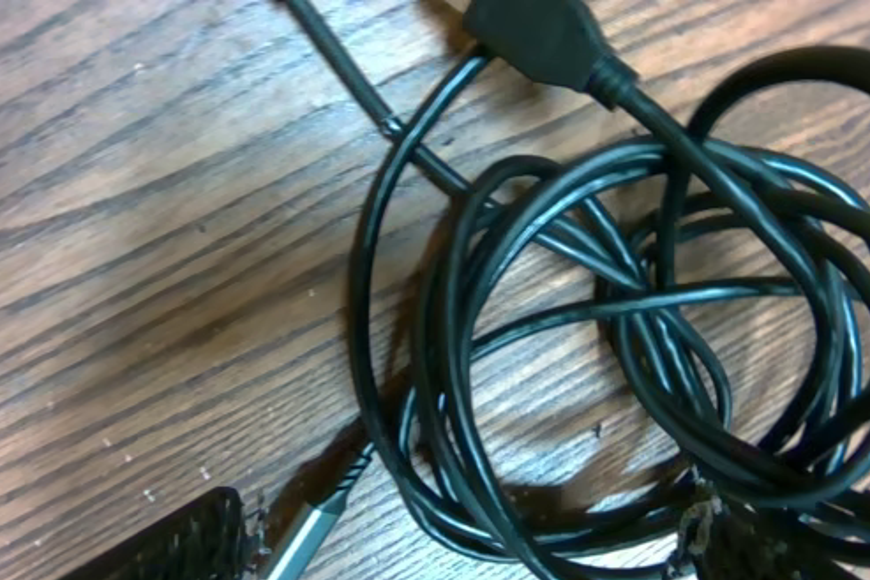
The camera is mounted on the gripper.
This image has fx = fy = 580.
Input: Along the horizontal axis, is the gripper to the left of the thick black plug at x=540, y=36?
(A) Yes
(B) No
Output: A
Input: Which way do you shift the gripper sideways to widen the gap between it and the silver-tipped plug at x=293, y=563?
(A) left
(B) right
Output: B
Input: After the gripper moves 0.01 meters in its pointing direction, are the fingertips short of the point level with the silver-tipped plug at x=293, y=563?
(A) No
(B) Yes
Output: B
